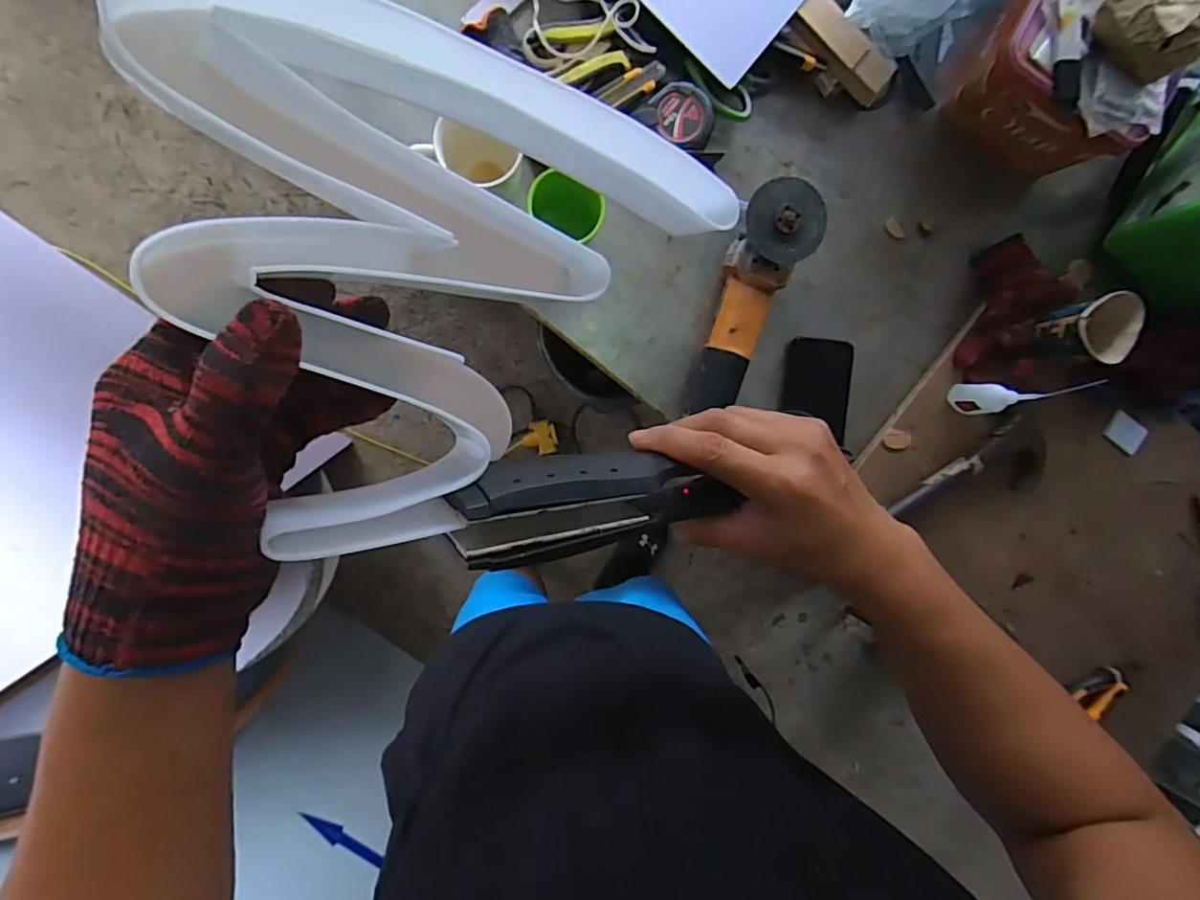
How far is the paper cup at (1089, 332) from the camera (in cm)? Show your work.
Opposite edges: (1037, 350), (1146, 313)
True span ≈ 13.5 cm
Apparent span = sqrt((1146 - 1037)^2 + (350 - 313)^2) = 115 px
Focal length ≈ 590 px
Depth = focal length * true span / apparent span = 590 * 13.5 / 115 = 69.3 cm
